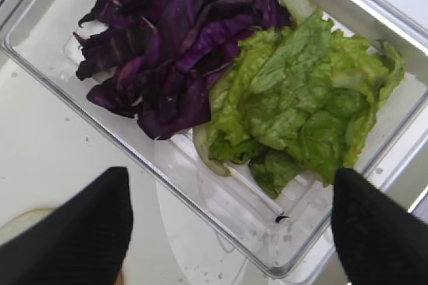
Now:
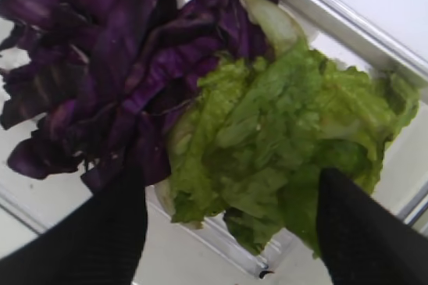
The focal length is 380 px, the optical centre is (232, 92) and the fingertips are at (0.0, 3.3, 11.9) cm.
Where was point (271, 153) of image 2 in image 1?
[292, 97]
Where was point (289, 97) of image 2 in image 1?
[308, 53]
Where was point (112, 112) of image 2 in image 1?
[169, 67]
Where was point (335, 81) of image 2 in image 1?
[342, 44]
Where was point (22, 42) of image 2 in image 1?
[101, 15]
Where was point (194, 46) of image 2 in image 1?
[235, 20]
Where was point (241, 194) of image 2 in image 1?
[268, 130]
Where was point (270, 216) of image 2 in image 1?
[291, 148]
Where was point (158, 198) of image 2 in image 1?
[196, 147]
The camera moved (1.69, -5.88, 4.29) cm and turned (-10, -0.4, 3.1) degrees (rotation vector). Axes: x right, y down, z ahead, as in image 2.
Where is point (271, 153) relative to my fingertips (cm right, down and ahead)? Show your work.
In image 1: (292, 97)
Lens distortion: small
With the camera's turn undone = (292, 97) rotated by (10, 0.4, -3.1) degrees = (294, 27)
Disparity in y = 27 - 153 = -126 px
Pixels from centre = 27 - 92 = -65 px
Depth = (focal length * move down - pixels from centre * move ahead) / disparity = (380 * (-5.88) - (-65) * 4.29) / (-126) = (-2234.4 - (-278.85)) / (-126) = -1955.55 / (-126) = 15.5 cm
Right of the camera = (x - centre x) * depth / focal length = (271 - 232) * 15.5 / 380 = 1.6 cm
Down from the camera = (y - centre y) * depth / focal length = (153 - 92) * 15.5 / 380 = 2.5 cm
Offset = (right, down, depth) - fingertips = (1.6, 2.5, 15.5) - (0.0, 3.3, 11.9) = (1.6, -0.8, 3.6) cm
Between the fingers? no
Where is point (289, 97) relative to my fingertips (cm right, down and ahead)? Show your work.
In image 1: (308, 53)
Lens distortion: small
With the camera's turn undone = (308, 53) rotated by (10, 0.4, -3.1) degrees = (309, -20)
Disparity in y = -20 - 97 = -117 px
Pixels from centre = -20 - 92 = -112 px
Depth = (focal length * move down - pixels from centre * move ahead) / disparity = (380 * (-5.88) - (-112) * 4.29) / (-117) = (-2234.4 - (-480.48)) / (-117) = -1753.92 / (-117) = 15.0 cm
Right of the camera = (x - centre x) * depth / focal length = (289 - 232) * 15.0 / 380 = 2.2 cm
Down from the camera = (y - centre y) * depth / focal length = (97 - 92) * 15.0 / 380 = 0.2 cm
Offset = (right, down, depth) - fingertips = (2.2, 0.2, 15.0) - (0.0, 3.3, 11.9) = (2.2, -3.1, 3.1) cm
Between the fingers? no
